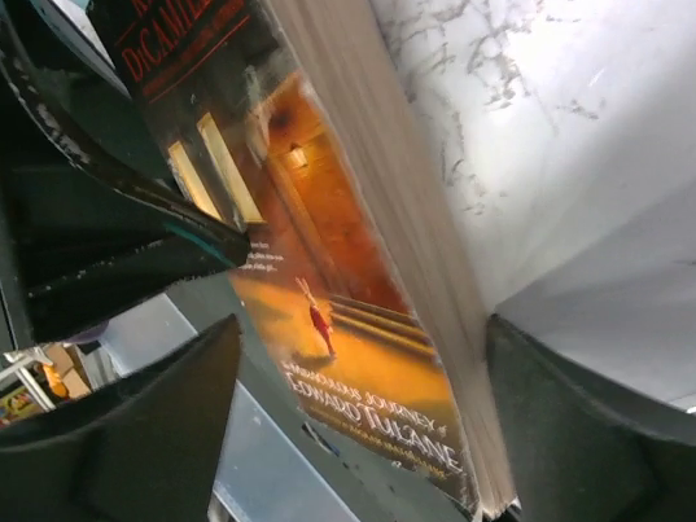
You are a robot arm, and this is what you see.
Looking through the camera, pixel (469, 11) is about 11 centimetres away.
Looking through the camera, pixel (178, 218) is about 17 centimetres away.
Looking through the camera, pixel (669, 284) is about 10 centimetres away.
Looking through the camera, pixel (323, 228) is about 15 centimetres away.
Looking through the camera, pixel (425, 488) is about 23 centimetres away.
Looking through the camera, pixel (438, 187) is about 13 centimetres away.
